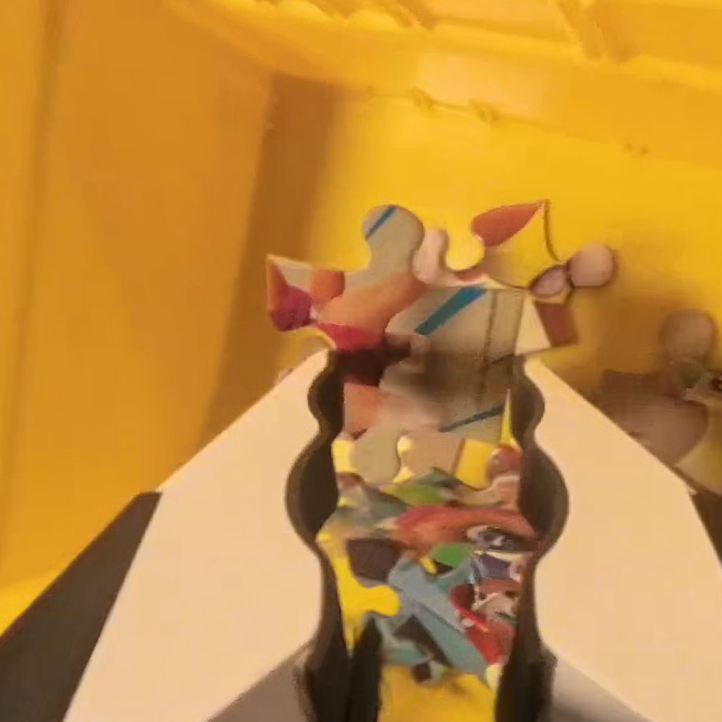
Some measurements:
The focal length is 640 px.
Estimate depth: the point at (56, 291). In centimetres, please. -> I'd estimate 21.2 cm.
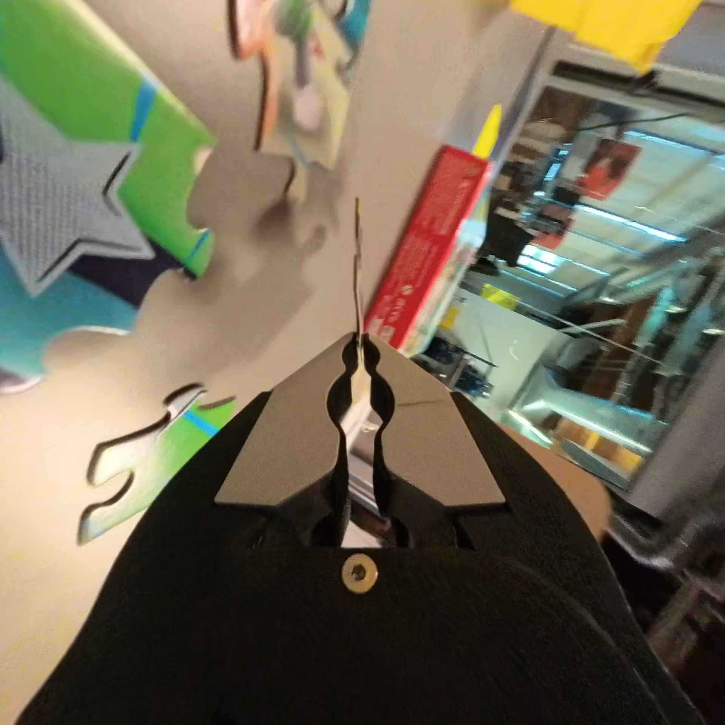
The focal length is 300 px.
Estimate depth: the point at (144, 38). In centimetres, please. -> I'd estimate 6.0 cm.
